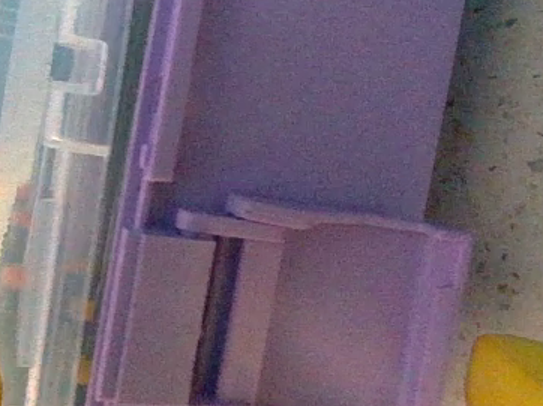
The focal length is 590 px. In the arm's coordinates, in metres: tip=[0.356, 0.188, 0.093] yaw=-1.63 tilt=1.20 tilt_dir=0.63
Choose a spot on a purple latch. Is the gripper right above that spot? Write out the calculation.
Purple latch: pixel (341, 322)
Going straight down, the gripper lands at: (245, 365)
Offset right in the picture ~ 0.001 m
Offset up in the picture ~ 0.007 m
Picture right, in the arm's axes = (cos(yaw), sin(yaw)) = (cos(-1.63), sin(-1.63)) = (-0.059, -0.998)
Picture up, in the arm's axes = (-sin(yaw), cos(yaw)) = (0.998, -0.059)
Move = offset right * picture right + offset up * picture up = 0.001 * (-0.059, -0.998) + 0.007 * (0.998, -0.059) = (0.007, -0.001) m
Goal = tip + move = (0.356, 0.188) + (0.007, -0.001) = (0.363, 0.187) m
Length of the move = sqrt(0.007**2 + (-0.001)**2) = 0.007 m
Lined up (within 0.02 m)? 0.007 < 0.02, so yes
